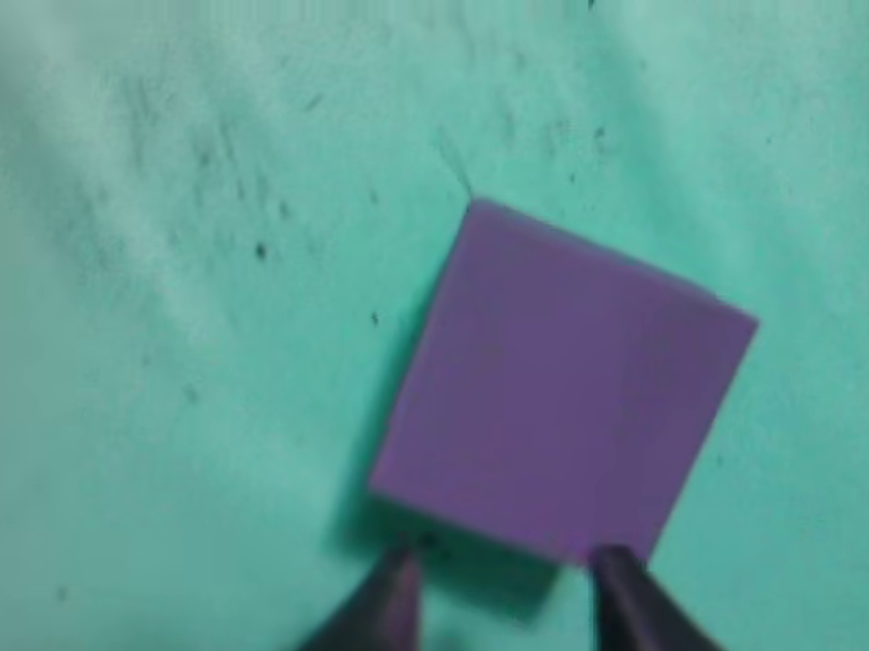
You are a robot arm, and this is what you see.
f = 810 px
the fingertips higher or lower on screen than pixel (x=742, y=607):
higher
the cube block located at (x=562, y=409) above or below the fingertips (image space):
above
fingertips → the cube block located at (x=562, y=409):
0.04 metres
